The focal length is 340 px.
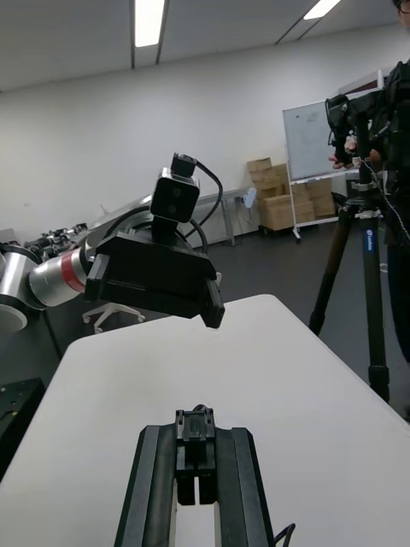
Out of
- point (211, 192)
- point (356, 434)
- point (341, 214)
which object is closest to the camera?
point (356, 434)

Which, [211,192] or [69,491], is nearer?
[69,491]

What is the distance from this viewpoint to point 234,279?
149.39 inches

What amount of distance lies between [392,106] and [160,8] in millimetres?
3539

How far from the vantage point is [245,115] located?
16.217 feet

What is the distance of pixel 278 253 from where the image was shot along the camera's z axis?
4.396 m

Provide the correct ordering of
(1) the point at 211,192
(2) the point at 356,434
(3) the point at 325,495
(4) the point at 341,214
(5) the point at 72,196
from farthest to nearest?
(1) the point at 211,192, (5) the point at 72,196, (4) the point at 341,214, (2) the point at 356,434, (3) the point at 325,495

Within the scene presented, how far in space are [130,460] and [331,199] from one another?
16.718ft

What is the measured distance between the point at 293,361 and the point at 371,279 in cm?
34.4

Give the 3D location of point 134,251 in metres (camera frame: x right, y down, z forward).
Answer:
(-0.061, -0.021, 0.314)

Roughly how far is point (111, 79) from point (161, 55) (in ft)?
2.500

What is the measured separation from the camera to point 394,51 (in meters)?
5.036

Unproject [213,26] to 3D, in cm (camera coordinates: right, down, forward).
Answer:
(15.4, -298.0, 399.6)

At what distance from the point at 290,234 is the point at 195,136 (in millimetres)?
2056

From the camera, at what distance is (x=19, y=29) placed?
10.565ft

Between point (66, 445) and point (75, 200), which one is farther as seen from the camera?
point (75, 200)

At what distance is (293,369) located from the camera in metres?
0.759

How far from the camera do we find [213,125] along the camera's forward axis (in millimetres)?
4912

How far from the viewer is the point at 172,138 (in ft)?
15.997

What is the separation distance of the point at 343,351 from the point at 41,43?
4.163 meters

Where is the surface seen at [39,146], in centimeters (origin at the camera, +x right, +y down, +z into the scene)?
(-224.1, -178.6, 464.9)

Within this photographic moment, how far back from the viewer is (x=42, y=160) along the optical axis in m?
4.687
